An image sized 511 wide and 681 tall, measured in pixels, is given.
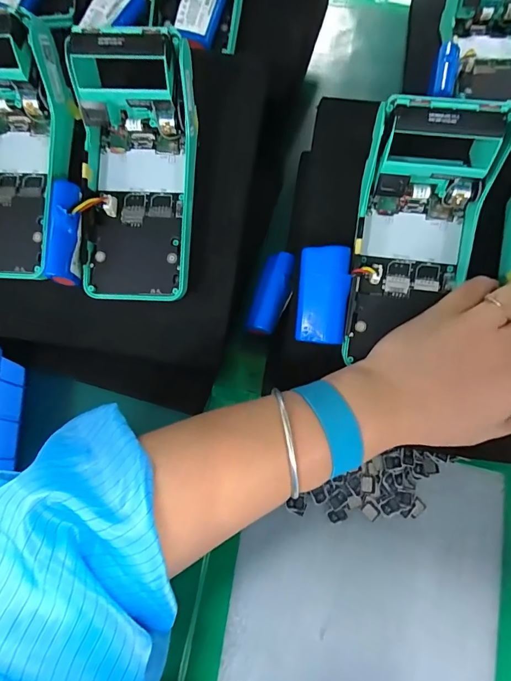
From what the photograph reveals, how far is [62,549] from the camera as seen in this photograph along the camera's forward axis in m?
0.154

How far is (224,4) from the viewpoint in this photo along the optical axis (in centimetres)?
34.3

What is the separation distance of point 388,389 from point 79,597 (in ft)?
0.611

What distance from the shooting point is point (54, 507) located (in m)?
0.158

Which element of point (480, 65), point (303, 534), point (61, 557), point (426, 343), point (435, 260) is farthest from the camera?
point (480, 65)

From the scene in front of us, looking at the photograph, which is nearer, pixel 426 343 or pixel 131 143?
pixel 426 343

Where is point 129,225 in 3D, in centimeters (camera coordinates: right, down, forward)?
(-9.3, -8.5, 28.5)

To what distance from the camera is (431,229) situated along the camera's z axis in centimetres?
27.0

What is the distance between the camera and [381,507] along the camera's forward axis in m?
0.301

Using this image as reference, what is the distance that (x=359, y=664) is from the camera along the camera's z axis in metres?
0.273

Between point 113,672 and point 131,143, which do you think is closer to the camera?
point 113,672

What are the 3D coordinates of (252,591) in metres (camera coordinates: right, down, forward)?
(-0.002, 0.188, 0.288)

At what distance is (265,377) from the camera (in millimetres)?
314

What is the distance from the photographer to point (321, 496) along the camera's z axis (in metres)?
0.304

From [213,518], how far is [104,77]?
31.2 centimetres

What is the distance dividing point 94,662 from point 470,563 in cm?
26.7

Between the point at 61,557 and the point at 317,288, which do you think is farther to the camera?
the point at 317,288

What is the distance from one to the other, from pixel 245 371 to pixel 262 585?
162 millimetres

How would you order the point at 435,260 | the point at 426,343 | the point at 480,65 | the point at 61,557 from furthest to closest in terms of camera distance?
1. the point at 480,65
2. the point at 435,260
3. the point at 426,343
4. the point at 61,557

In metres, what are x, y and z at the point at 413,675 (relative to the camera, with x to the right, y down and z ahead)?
(0.111, 0.235, 0.270)

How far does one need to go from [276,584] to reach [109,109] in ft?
1.180

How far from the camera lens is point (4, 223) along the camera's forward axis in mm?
294

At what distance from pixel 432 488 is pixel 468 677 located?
12.2 cm
